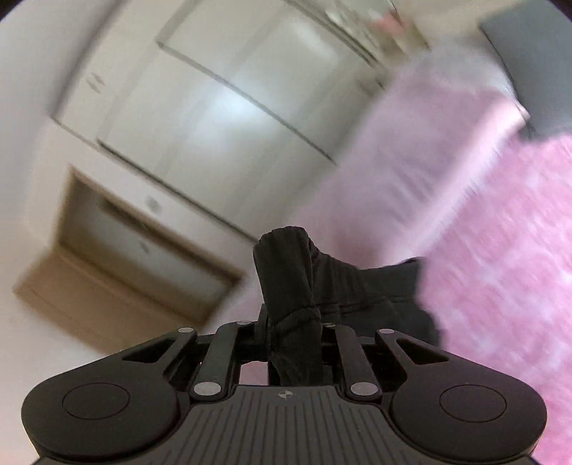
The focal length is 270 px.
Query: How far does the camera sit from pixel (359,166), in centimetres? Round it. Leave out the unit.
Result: 65
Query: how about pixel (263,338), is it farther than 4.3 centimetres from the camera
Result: Yes.
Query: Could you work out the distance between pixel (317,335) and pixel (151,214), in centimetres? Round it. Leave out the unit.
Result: 208
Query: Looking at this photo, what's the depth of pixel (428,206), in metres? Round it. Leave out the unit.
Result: 0.55
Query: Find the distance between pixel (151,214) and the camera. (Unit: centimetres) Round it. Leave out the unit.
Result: 186
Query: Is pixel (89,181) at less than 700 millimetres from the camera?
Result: No.
